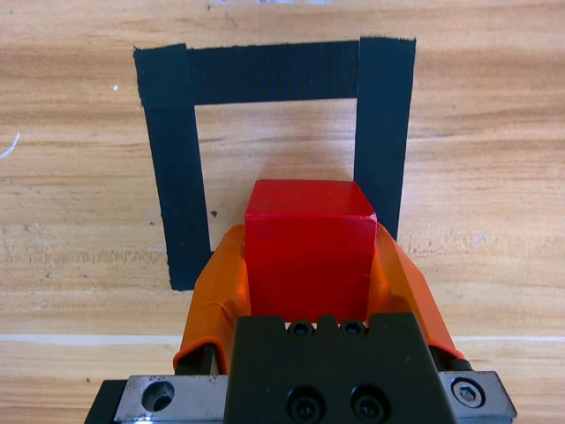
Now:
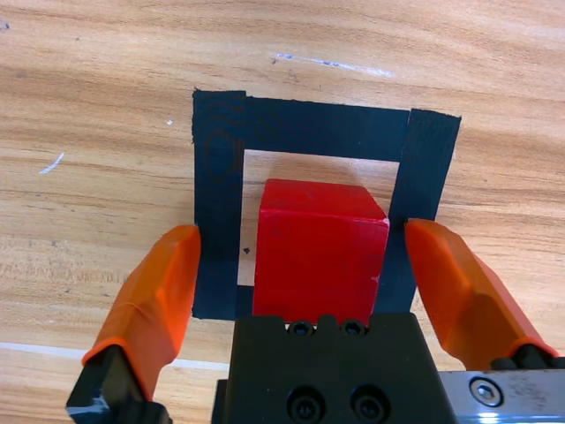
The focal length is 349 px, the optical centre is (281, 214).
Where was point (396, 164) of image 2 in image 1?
[354, 101]
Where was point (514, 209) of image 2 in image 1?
[490, 136]
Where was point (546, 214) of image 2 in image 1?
[528, 136]
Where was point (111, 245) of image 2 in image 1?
[81, 223]
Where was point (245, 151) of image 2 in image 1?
[195, 108]
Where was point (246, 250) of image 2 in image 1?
[214, 213]
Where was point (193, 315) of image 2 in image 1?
[173, 288]
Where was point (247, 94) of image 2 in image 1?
[187, 47]
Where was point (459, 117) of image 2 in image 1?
[413, 40]
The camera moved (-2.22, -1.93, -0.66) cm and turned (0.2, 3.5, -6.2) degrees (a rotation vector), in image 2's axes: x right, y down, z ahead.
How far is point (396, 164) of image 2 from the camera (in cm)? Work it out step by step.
Match in image 1: (354, 101)
Lens distortion: small
Corrected for the turn = (354, 101) rotated by (-0.2, -3.5, 6.2) degrees = (343, 111)
Shift in x = 343 - 396 = -53 px
Pixels from centre = 343 - 281 = 62 px
Depth = (focal length · move right - pixels from centre · move ahead) / shift = (349 · (-2.22) - 62 · (-0.66)) / (-53) = (-774.78 - (-40.92)) / (-53) = -733.86 / (-53) = 13.8 cm
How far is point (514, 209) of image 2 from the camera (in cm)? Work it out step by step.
Match in image 1: (490, 136)
Lens distortion: small
Corrected for the turn = (490, 136) rotated by (-0.2, -3.5, 6.2) degrees = (469, 161)
Shift in y = 161 - 209 = -48 px
Pixels from centre = 161 - 214 = -53 px
Depth = (focal length · move down - pixels from centre · move ahead) / shift = (349 · (-1.93) - (-53) · (-0.66)) / (-48) = (-673.57 - 34.98) / (-48) = -708.55 / (-48) = 14.8 cm
